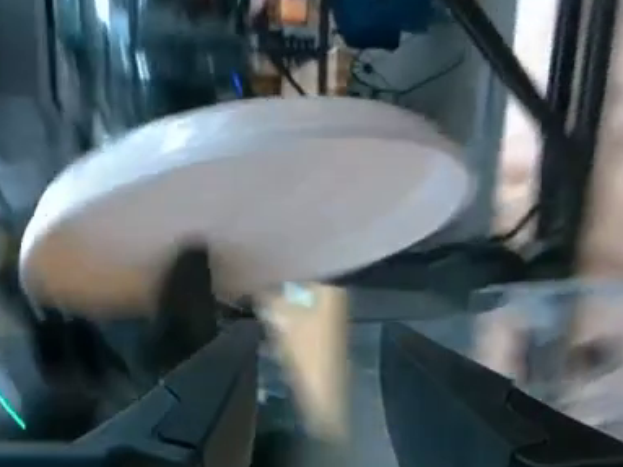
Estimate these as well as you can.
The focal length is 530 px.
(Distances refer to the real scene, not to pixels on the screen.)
the spot at pixel (x=161, y=402) / the spot at pixel (x=46, y=142) distance ... 405 cm.
depth margin the spot at pixel (x=114, y=69) over the spot at pixel (x=596, y=93) ... 299 cm.
viewer distance to the spot at pixel (x=196, y=75) ... 348 cm.
